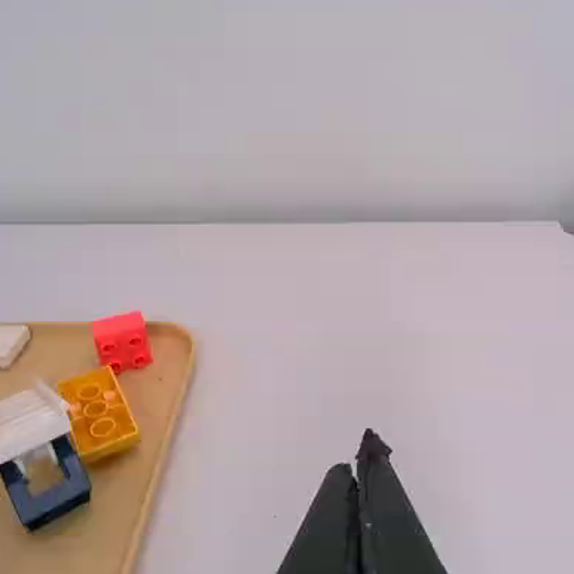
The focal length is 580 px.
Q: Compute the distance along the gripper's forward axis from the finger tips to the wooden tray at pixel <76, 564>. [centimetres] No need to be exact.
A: About 12 centimetres
